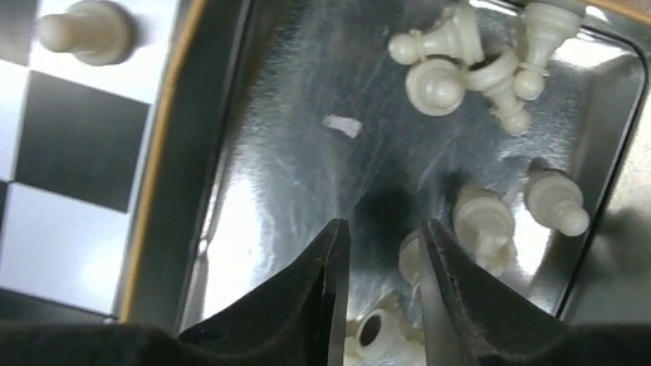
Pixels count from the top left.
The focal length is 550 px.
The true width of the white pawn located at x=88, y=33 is 0.015m.
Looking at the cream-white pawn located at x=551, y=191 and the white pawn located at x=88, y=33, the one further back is the cream-white pawn.
